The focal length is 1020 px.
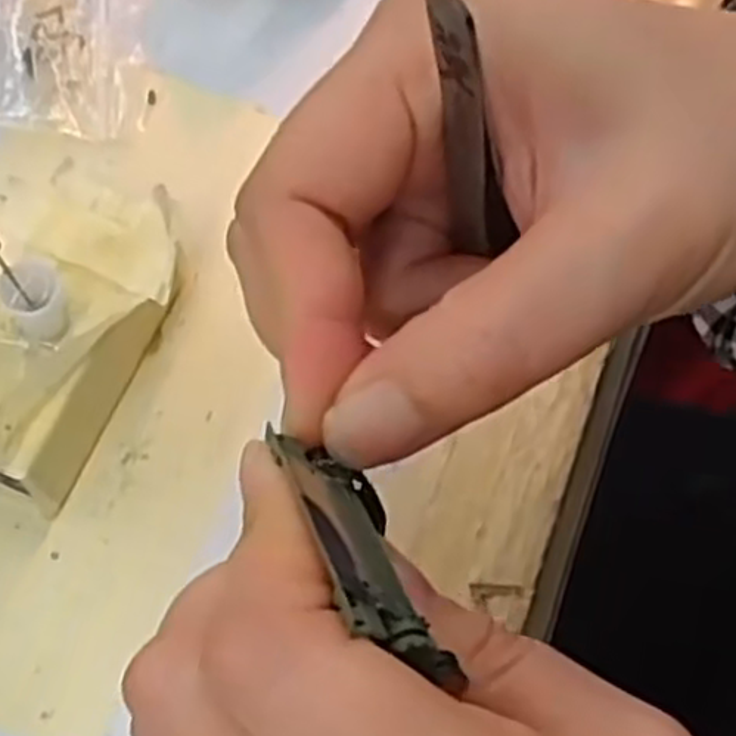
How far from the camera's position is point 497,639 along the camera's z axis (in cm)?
16.5

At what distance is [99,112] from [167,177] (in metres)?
0.030

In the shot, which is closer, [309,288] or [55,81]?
[309,288]

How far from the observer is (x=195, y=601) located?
151 mm

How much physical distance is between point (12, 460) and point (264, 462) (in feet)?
0.342

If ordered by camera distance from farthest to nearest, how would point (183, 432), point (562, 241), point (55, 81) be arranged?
point (55, 81), point (183, 432), point (562, 241)

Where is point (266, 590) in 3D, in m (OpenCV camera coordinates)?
(-0.014, 0.030, 0.136)

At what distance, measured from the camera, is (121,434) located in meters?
0.275

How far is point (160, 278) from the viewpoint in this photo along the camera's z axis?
25.6cm

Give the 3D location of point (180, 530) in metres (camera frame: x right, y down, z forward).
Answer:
(-0.049, 0.043, 0.264)

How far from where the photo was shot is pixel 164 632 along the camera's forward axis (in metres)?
0.151

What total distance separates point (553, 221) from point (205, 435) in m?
0.141

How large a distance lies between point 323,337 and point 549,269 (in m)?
0.037

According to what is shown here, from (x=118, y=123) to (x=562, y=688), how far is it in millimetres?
224

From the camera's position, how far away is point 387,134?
0.551 feet

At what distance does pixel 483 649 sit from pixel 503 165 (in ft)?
0.265

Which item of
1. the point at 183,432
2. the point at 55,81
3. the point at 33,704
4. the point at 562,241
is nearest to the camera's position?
the point at 562,241

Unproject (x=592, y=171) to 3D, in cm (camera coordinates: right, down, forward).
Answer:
(3.6, -3.1, 16.4)

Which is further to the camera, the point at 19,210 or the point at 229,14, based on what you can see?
the point at 229,14

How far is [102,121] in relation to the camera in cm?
31.3

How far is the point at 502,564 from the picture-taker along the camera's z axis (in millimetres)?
265

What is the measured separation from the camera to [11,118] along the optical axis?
0.993 feet

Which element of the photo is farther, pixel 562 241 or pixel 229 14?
pixel 229 14
